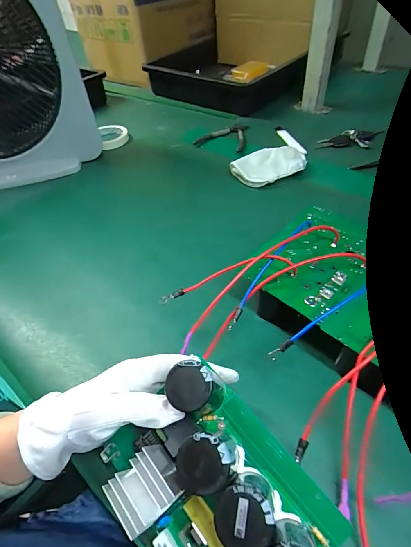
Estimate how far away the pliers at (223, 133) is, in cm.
70.6
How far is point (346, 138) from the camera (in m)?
0.635
